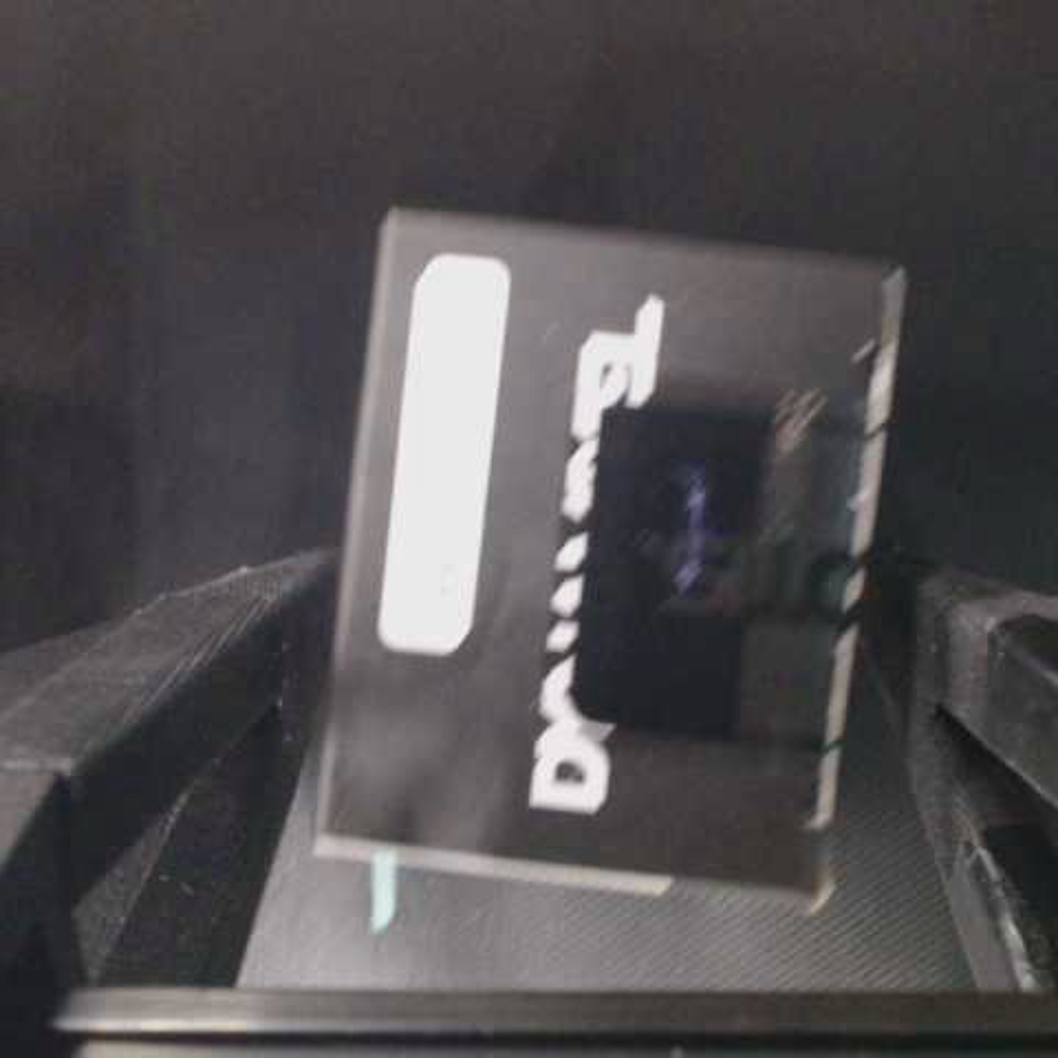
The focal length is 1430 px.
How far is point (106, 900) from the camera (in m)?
0.121
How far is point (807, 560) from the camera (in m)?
0.132
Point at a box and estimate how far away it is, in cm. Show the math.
Location: (622, 450)
Endpoints: (571, 881), (644, 237)
Apparent size = √((644 − 571)² + (881 − 237)²) = 648 px
Actual size ≈ 6.1 cm
Distance = focal length × actual size / apparent size = 1430 × 6.1 / 648 = 13.5 cm
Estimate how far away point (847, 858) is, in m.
0.188
